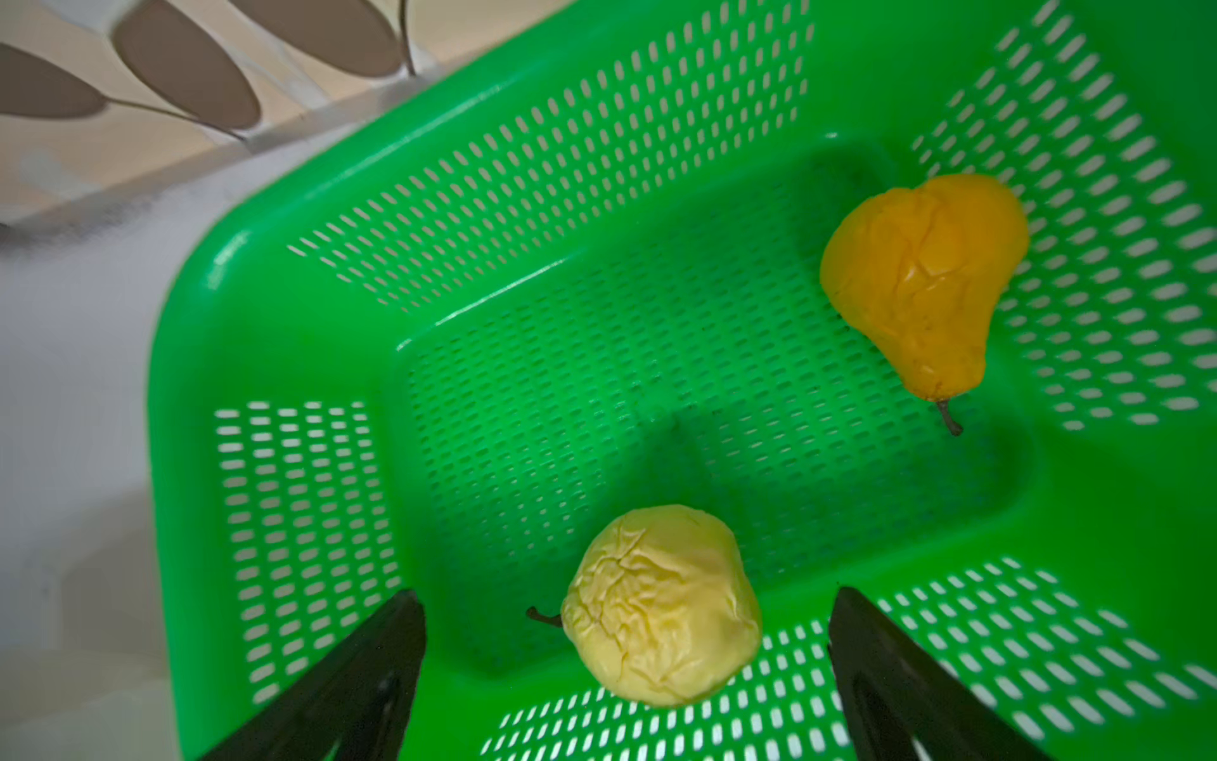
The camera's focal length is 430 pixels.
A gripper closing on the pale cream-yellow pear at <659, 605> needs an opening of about 71 millimetres.
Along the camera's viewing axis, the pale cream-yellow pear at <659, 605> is 151 millimetres out.
